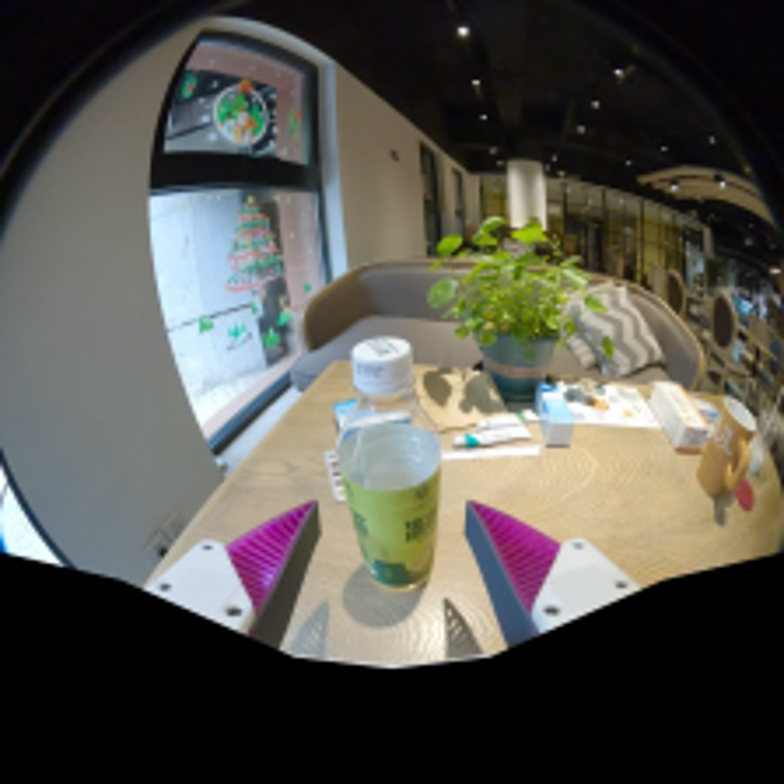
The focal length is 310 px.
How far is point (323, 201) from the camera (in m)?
1.485
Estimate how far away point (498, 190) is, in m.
4.817
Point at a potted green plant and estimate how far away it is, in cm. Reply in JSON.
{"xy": [512, 302], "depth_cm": 42.1}
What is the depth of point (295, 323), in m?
1.495
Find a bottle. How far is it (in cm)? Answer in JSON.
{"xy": [386, 446], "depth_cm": 15.7}
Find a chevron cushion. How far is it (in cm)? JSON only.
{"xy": [624, 323], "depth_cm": 100.1}
